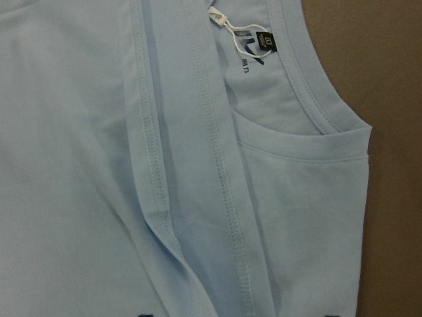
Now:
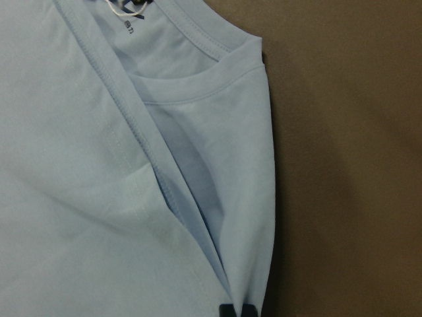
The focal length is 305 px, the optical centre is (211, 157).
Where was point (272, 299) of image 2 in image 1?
out of view
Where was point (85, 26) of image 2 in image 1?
[202, 48]
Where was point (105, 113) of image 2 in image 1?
[193, 137]
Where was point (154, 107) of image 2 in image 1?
[244, 150]
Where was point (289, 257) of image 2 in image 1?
out of view
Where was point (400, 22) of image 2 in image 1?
out of view
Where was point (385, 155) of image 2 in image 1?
out of view
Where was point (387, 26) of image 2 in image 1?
out of view
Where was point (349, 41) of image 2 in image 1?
out of view
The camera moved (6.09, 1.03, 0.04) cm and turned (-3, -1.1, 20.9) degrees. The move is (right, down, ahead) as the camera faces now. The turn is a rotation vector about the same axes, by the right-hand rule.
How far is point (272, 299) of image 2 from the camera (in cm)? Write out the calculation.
Match in image 1: out of view, so can't triangulate
Depth: about 18.0 cm
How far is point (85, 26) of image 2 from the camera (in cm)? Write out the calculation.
Match in image 1: (202, 48)
Lens distortion: small
Without the rotation = (202, 48) rotated by (3, 1.1, -20.9) degrees = (166, 40)
Parallax in x = 166 - 85 = 81 px
Pixels from centre = 166 - 211 = -45 px
Depth = (focal length * move right - pixels from centre * move ahead) / parallax = (305 * 6.09 - (-45) * 0.04) / 81 = (1857.45 - (-1.8)) / 81 = 1859.25 / 81 = 23.0 cm
